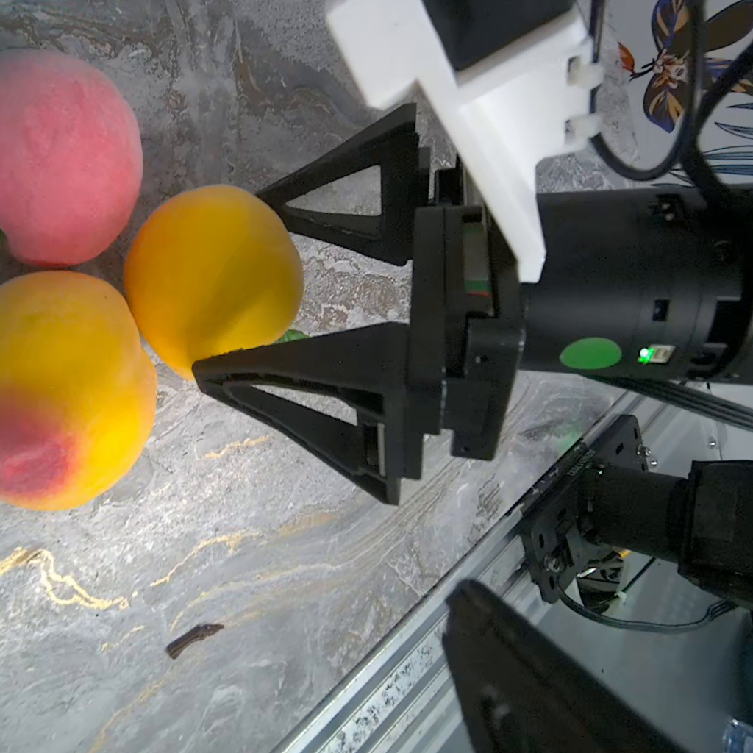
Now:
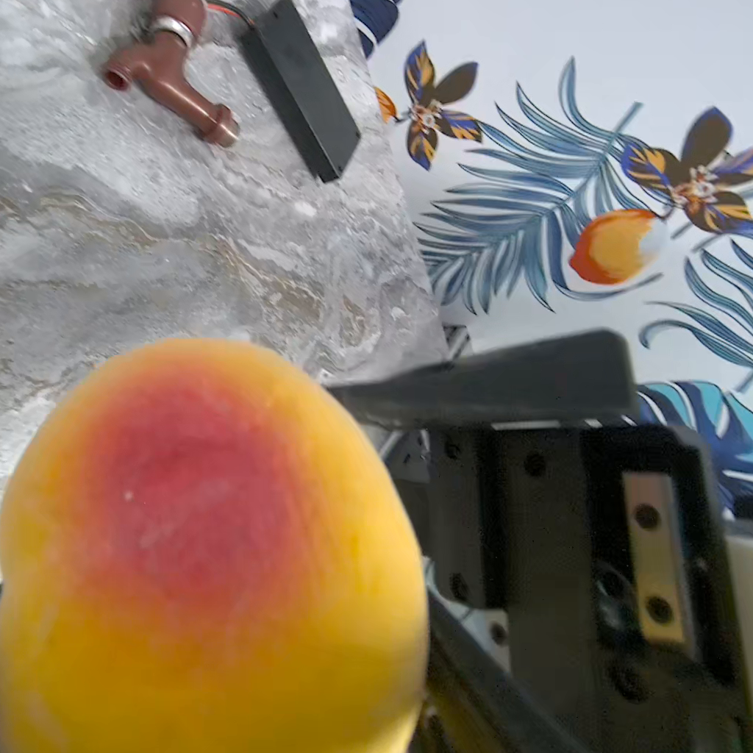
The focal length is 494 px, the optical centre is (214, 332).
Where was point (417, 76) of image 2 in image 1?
[670, 20]
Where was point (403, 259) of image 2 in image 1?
hidden
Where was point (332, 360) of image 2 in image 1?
hidden
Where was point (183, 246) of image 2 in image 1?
hidden
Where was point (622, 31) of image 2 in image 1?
out of view
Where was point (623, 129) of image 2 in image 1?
out of view
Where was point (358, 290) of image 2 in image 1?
hidden
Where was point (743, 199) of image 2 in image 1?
out of view
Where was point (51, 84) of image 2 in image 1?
out of view
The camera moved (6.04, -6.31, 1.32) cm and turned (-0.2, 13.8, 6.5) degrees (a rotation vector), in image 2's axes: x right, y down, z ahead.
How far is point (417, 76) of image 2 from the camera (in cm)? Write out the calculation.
Same point in image 1: (670, 20)
Lens distortion: small, but non-square pixels can throw off triangulation
Depth ≈ 59.6 cm
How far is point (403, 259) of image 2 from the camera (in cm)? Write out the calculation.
Same point in image 1: hidden, so can't triangulate
Depth ≈ 58.3 cm
